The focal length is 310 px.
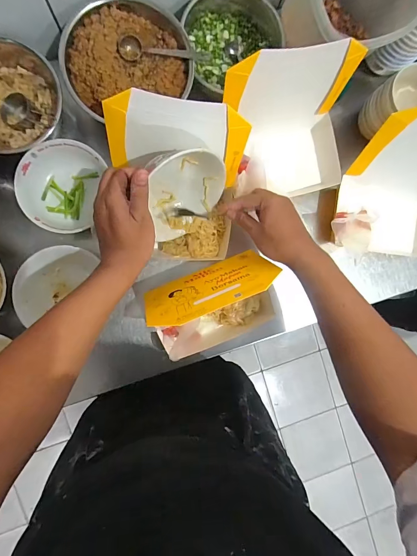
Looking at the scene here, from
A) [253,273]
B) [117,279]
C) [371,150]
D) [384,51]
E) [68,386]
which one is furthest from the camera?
[384,51]

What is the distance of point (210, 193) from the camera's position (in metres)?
0.508

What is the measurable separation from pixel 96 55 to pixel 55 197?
0.236m

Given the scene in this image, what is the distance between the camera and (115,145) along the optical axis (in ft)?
1.531

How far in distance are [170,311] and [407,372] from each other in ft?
0.978

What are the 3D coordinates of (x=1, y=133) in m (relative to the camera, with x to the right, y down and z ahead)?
(-0.336, -0.236, 0.513)

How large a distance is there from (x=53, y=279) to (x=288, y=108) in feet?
1.631

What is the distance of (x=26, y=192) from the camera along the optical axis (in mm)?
524

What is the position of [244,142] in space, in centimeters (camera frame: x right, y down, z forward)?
(5.3, -19.8, 46.0)

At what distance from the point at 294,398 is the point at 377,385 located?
1.207 meters

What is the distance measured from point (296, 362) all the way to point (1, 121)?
4.485 ft

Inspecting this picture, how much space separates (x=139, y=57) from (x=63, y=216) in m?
0.287

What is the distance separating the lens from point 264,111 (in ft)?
1.671

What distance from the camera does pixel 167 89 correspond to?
47.6cm

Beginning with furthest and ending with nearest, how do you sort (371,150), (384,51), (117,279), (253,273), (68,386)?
(384,51) > (371,150) > (253,273) > (117,279) > (68,386)

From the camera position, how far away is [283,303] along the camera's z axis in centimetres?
63.0

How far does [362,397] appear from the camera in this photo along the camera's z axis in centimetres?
38.4

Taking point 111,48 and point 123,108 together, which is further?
point 111,48

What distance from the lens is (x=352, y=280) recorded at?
0.638m

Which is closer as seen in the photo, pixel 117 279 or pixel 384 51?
pixel 117 279

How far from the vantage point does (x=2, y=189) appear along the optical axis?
0.543 meters

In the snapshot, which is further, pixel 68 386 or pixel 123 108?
pixel 123 108

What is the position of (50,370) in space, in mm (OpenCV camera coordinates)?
(-163, 96, 325)
